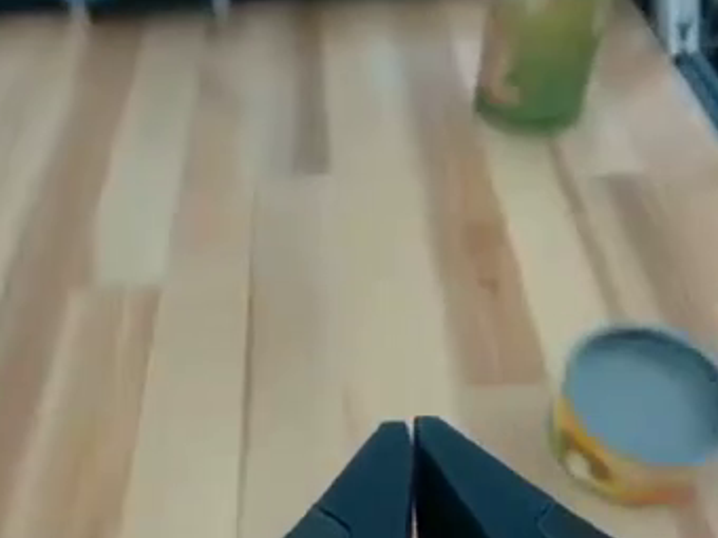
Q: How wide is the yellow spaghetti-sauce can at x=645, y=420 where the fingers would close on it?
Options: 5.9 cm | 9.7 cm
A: 5.9 cm
